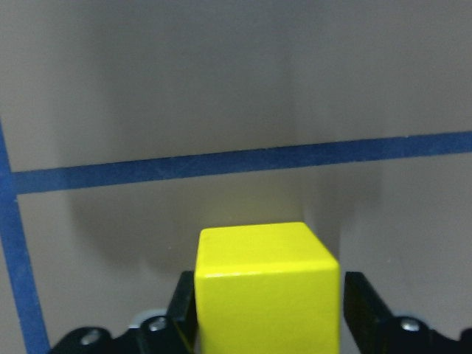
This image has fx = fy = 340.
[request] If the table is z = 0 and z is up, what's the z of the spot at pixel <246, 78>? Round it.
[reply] 0 cm
